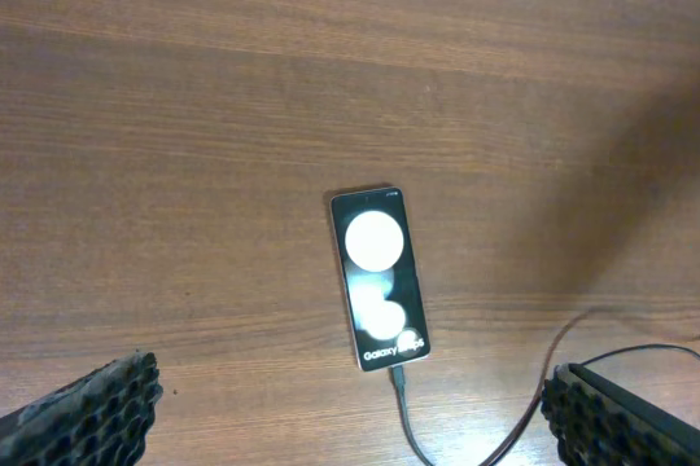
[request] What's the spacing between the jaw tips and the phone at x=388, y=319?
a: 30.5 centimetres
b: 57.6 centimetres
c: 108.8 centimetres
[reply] a
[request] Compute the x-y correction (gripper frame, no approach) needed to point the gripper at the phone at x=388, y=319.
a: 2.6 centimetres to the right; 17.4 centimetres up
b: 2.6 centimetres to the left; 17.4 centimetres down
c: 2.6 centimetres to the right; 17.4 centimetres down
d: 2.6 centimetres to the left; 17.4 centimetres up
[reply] c
